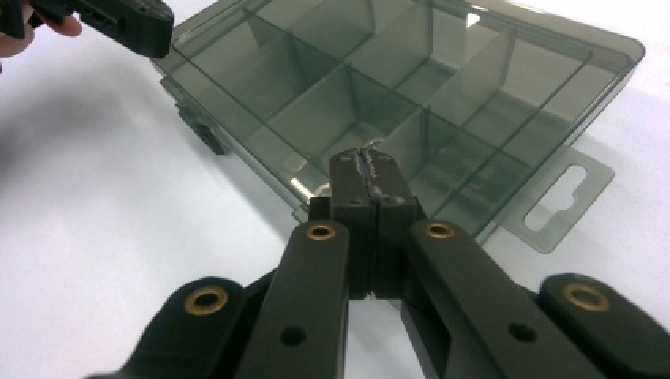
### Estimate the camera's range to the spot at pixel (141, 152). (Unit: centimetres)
22.9 cm

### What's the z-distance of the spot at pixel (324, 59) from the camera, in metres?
0.177 m

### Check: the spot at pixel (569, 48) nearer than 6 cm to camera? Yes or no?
no

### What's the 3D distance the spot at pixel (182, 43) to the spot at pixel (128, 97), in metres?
0.092 m

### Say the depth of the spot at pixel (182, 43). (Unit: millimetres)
207 mm

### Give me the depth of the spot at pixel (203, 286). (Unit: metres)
0.062 m

